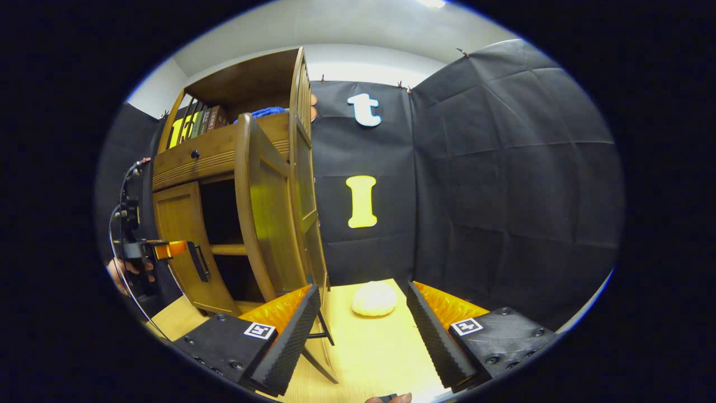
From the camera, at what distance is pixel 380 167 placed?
98.4 centimetres

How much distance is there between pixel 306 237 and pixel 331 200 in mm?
480

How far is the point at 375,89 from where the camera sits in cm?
98.3

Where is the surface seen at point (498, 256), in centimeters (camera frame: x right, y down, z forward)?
(55.2, 22.9, 52.8)

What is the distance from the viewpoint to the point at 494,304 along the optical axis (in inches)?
19.32

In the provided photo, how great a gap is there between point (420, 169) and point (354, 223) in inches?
20.85

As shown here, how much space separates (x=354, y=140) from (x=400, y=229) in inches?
25.14

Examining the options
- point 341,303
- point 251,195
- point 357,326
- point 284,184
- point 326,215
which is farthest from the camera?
point 326,215

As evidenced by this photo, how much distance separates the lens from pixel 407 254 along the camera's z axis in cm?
104.8

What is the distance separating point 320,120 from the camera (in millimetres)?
883

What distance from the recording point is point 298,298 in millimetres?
114

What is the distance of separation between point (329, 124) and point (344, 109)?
0.523 ft

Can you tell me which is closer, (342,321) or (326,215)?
(342,321)

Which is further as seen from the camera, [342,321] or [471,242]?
[471,242]

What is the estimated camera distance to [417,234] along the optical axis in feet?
3.40

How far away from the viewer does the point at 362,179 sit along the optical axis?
95.6cm

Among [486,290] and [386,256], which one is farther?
[386,256]

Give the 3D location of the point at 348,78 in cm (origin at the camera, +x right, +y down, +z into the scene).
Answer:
(-7.5, -100.5, 94.5)

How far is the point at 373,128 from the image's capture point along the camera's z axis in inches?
38.31

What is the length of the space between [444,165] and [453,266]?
580mm

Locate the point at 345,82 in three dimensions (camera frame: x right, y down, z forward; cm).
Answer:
(-9.2, -94.1, 93.7)

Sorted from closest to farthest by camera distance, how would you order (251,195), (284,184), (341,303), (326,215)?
(251,195), (284,184), (341,303), (326,215)

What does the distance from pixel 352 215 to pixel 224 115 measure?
0.90 m
